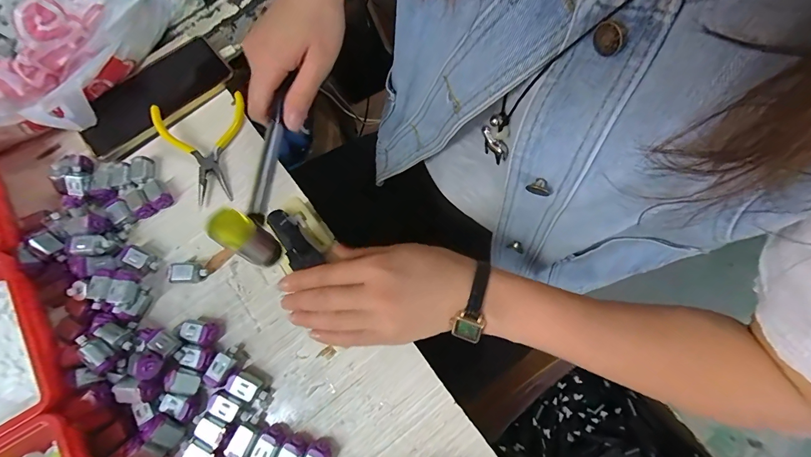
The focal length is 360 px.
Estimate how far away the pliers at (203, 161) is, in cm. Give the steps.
Edge pixels: (151, 105), (232, 200)
Actual size parallel to the image plane ≈ 12.8 cm
Size in pixels = √((232 − 151)² + (200 − 105)²) = 125 px
Depth = focal length × actual size ÷ size in pixels = 360 × 12.8 ÷ 125 = 36.9 cm
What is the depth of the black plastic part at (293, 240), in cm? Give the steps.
Edge pixels: (280, 209), (310, 268)
Actual size parallel to the image plane ≈ 5.6 cm
Size in pixels = √((310 − 280)² + (268 − 209)²) = 66 px
Depth = focal length × actual size ÷ size in pixels = 360 × 5.6 ÷ 66 = 30.5 cm
